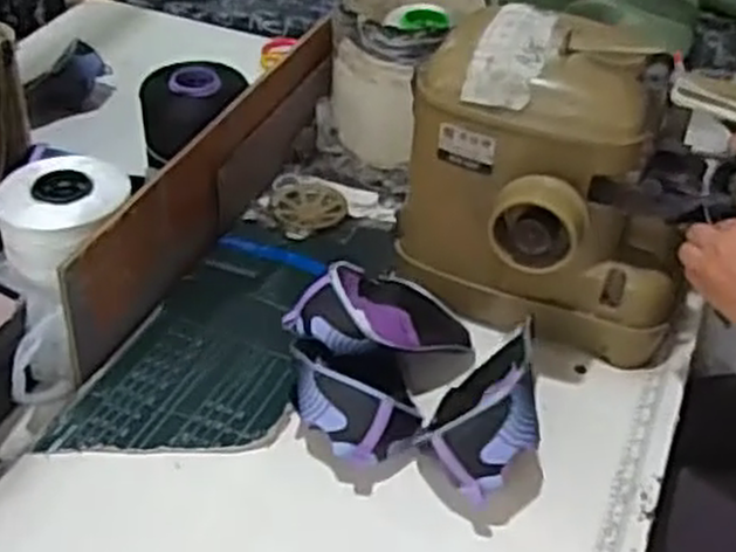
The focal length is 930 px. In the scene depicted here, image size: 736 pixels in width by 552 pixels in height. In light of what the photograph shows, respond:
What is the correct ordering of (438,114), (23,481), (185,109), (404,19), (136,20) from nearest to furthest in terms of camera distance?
(23,481) → (438,114) → (185,109) → (404,19) → (136,20)

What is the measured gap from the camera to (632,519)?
816 mm

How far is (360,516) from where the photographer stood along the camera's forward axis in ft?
2.637

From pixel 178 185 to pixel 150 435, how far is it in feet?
0.861

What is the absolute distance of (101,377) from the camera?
90.2 centimetres

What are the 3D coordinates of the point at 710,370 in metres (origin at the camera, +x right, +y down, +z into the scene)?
(0.444, 0.122, 1.222)

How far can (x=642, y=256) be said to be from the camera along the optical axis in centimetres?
94.0

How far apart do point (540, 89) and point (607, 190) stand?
0.117m

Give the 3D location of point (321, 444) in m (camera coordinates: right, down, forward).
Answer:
(-0.043, 0.156, 0.853)

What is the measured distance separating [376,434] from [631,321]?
305mm

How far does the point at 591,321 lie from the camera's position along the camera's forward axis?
95.1 centimetres

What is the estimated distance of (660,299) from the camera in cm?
92.7

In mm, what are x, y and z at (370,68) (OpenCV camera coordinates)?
(2, -253, 1132)

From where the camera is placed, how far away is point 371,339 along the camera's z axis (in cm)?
84.8

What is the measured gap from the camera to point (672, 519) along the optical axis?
984mm

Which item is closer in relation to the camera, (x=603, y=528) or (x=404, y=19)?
(x=603, y=528)

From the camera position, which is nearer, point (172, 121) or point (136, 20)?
point (172, 121)

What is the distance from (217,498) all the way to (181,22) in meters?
0.982

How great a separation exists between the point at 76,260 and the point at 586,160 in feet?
1.535

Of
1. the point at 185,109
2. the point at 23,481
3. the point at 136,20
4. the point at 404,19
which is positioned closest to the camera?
the point at 23,481

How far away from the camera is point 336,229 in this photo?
1101 mm

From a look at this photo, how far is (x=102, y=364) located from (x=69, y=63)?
53.3 centimetres

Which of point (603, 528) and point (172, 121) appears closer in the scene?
point (603, 528)
